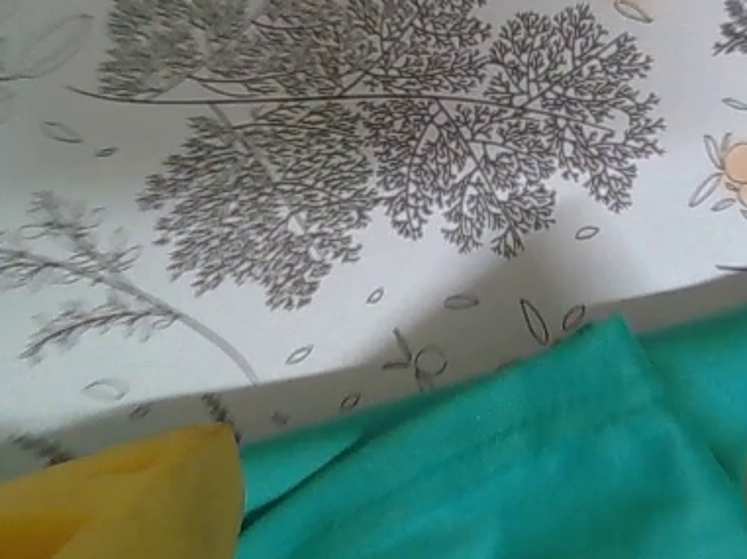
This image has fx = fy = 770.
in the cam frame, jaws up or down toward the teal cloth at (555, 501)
Down
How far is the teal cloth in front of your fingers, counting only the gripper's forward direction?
45 millimeters
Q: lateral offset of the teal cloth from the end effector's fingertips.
Right 14 millimeters
